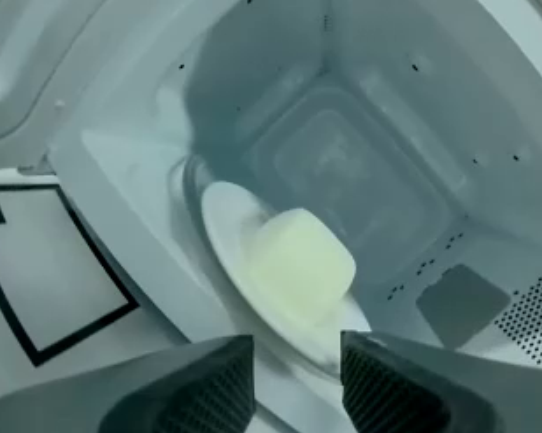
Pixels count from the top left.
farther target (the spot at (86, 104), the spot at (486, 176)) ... spot at (486, 176)
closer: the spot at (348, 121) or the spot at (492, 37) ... spot at (492, 37)
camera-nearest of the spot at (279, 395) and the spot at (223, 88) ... spot at (279, 395)
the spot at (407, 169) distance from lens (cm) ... 32.1
